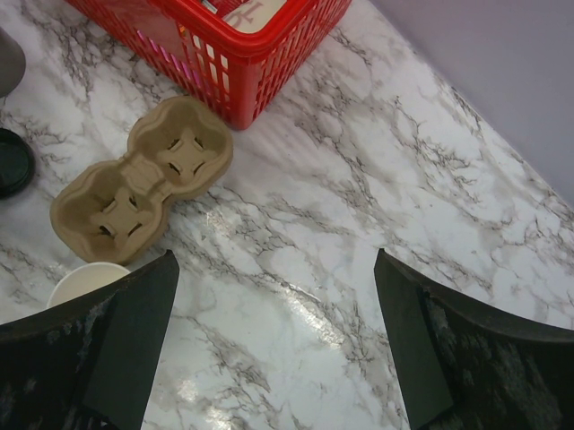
Operator: Give the horizontal offset in the image from the fingertips to the red basket seen at (182, 53).
Robot: Left 0.100m
Operator: How far is the paper cup seen at (91, 277) from the end effector fingertips?
Robot: 0.262m
Operator: How far ahead along the tool axis is the red basket seen at (182, 53) from the TCP?
Robot: 0.274m
Operator: Is the brown cardboard cup carrier seen at (108, 215) at a distance of less than 0.47m from the tips of the gripper fingers?
Robot: Yes
